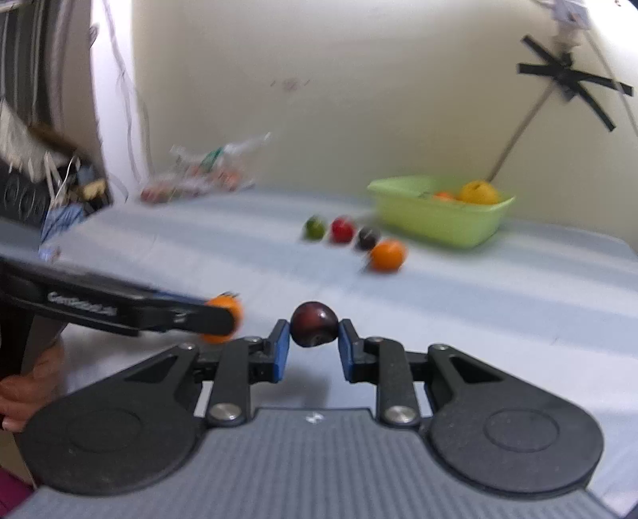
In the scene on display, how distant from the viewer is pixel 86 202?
2.167ft

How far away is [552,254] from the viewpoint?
282mm

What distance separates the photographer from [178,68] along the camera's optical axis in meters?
0.606

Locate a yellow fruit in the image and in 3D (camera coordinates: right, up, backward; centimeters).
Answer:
(479, 192), at (22.2, 8.6, -34.7)

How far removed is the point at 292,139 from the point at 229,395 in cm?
56.8

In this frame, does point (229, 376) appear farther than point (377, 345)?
No

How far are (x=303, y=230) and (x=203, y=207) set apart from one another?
9.90 inches

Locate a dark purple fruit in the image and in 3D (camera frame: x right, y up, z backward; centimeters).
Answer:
(314, 327), at (0.1, -3.3, -13.7)

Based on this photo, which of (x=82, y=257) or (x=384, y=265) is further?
(x=82, y=257)

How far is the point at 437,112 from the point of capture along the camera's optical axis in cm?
41.4

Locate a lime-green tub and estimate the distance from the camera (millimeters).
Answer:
(439, 222), 309 millimeters

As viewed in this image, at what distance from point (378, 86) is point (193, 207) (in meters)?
0.407

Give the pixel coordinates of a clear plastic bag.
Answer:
[199,180]

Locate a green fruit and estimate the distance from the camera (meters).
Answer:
(314,228), 0.348 meters

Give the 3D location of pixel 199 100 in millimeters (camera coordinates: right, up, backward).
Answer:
(-279, 386, -622)

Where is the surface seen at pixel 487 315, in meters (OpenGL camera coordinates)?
(0.138, -0.047, -0.204)

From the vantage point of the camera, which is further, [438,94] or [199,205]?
[199,205]

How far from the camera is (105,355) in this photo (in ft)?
0.633

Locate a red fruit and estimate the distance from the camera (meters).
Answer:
(342, 229), 0.331 meters

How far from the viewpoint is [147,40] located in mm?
607

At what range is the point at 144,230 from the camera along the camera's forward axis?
448 millimetres

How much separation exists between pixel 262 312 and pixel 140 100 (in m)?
0.876

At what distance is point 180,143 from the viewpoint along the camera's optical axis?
2.348 feet
